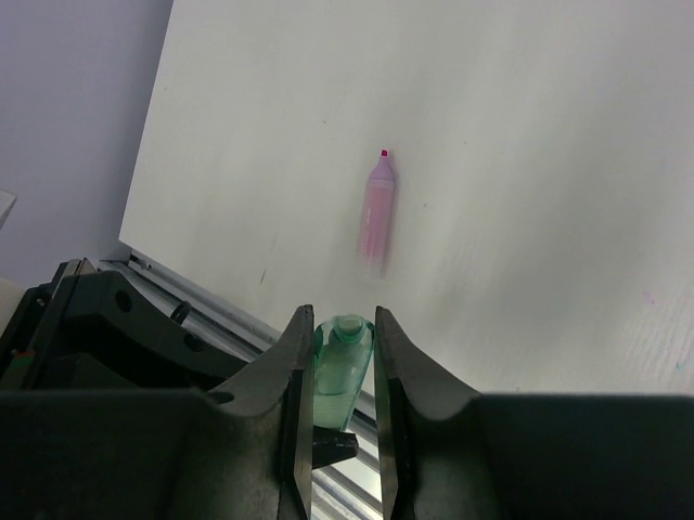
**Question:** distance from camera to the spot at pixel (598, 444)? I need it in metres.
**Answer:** That's 0.03 metres.

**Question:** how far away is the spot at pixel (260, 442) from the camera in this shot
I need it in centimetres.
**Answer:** Somewhere near 5 centimetres.

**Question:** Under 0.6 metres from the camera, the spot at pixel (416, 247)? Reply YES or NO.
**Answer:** YES

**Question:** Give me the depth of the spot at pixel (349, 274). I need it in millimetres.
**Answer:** Its depth is about 358 millimetres.

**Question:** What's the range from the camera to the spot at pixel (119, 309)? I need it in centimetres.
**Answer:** 14 centimetres from the camera.

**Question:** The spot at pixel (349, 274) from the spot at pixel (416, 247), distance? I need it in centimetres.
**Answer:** Approximately 6 centimetres.

